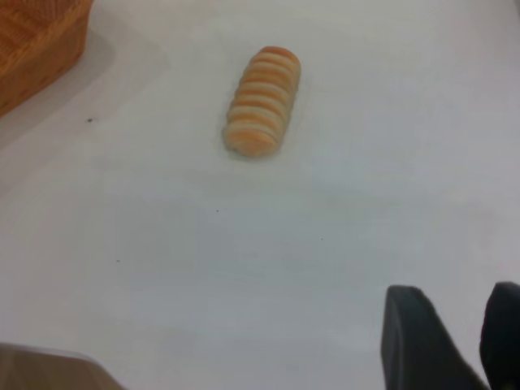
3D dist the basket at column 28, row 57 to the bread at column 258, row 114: 21.7 cm
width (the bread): 6.1 cm
